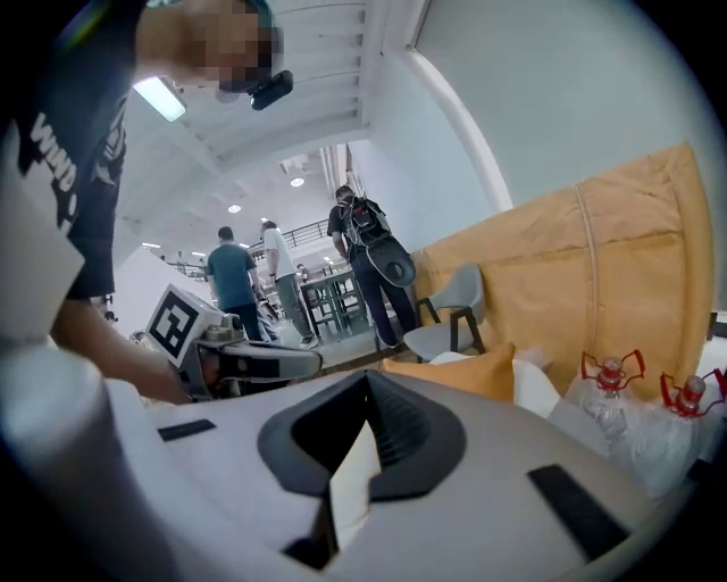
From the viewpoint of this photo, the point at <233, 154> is 151.6 cm away.
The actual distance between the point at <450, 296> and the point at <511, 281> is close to 45.5 cm.
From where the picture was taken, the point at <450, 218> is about 107.9 cm away.
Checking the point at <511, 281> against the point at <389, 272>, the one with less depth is the point at <511, 281>.
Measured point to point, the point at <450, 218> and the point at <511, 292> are 64.3 cm apart.
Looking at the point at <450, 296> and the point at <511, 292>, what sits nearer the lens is the point at <511, 292>.
